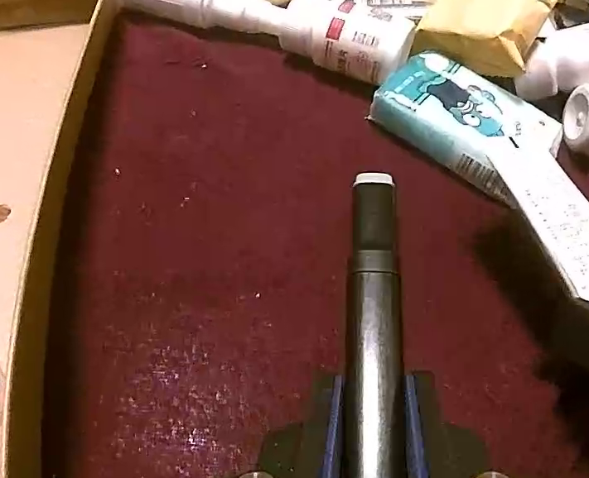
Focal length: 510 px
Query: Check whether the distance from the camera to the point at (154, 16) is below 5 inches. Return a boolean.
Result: False
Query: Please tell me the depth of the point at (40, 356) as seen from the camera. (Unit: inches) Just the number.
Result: 5.3
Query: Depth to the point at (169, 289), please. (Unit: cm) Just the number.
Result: 16.1
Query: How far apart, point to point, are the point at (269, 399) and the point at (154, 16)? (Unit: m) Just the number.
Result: 0.206
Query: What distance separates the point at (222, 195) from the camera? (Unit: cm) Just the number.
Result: 18.4
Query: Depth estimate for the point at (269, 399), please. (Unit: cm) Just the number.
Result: 14.2
